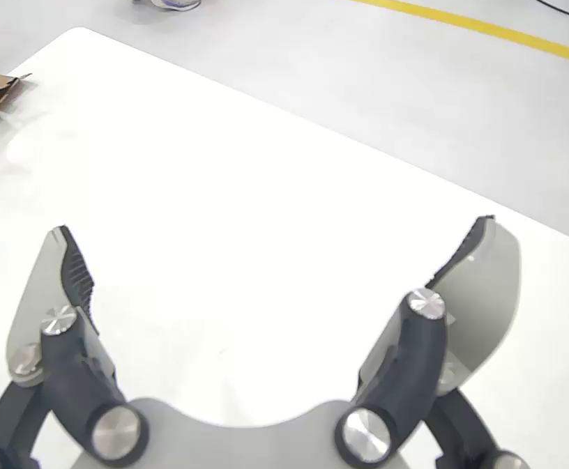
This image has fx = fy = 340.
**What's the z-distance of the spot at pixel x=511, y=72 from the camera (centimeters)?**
approximately 134.2 cm

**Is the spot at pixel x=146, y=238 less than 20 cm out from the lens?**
no

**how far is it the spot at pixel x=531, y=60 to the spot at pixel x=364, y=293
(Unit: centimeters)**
approximately 162.2 cm

